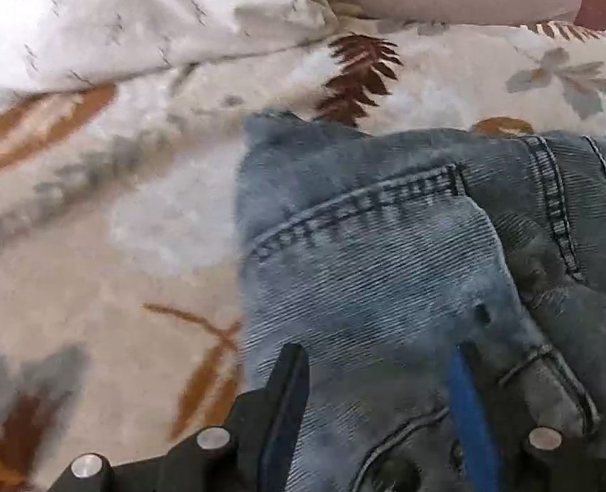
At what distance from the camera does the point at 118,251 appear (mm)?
214 millimetres.
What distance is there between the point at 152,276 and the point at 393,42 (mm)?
297 millimetres.
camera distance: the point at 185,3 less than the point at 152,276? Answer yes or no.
No.
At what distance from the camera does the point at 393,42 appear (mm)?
361 millimetres.
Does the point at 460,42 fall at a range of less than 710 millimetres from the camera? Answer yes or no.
Yes.
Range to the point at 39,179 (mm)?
249 millimetres.
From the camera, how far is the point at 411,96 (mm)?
296 millimetres.
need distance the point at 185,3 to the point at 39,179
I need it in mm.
171 millimetres.
